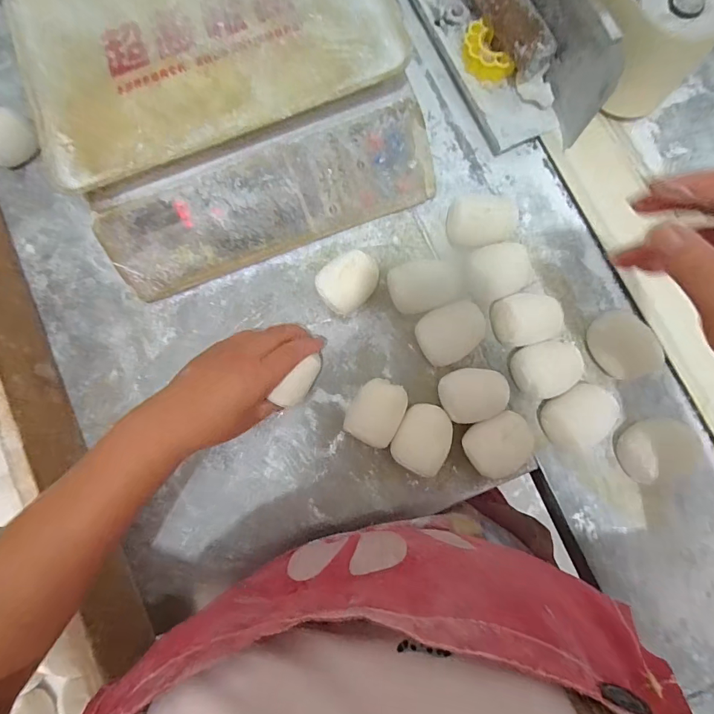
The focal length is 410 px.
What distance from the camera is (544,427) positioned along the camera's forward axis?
39.7 cm

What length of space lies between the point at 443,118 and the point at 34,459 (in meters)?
0.532

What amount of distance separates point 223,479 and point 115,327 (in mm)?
204

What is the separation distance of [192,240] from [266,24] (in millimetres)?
204

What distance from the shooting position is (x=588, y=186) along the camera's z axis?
17.09 inches

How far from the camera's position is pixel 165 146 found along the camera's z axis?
1.176 feet

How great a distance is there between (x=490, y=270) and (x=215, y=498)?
1.160 feet

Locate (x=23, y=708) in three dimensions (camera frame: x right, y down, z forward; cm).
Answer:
(-30.6, 32.2, 37.5)

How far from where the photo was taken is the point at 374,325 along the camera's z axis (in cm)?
42.5

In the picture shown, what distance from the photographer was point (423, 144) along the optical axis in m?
0.401

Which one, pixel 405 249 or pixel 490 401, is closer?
pixel 490 401

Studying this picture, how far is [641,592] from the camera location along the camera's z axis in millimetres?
383

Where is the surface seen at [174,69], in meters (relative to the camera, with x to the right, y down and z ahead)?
(-0.165, -0.260, 0.370)

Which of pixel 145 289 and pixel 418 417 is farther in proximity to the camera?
pixel 145 289

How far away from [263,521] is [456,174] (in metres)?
0.415

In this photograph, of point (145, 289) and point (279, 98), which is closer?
point (279, 98)

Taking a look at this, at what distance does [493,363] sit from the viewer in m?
0.414

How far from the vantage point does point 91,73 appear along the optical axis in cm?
37.8

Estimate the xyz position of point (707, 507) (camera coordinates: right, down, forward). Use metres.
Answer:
(0.328, 0.141, 0.384)

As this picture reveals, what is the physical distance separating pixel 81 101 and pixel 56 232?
154 millimetres

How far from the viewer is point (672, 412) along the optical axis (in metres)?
0.398
